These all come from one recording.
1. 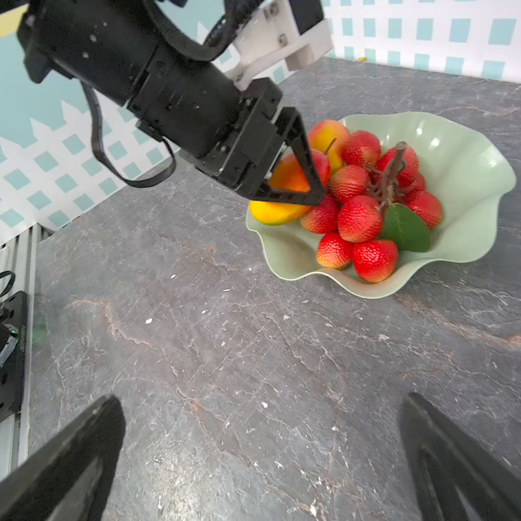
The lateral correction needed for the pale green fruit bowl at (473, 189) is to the right.
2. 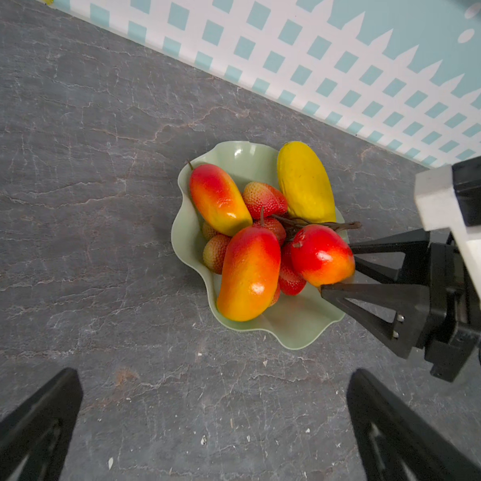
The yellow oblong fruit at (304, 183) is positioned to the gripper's right.
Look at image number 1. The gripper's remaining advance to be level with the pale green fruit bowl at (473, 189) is 19 cm.
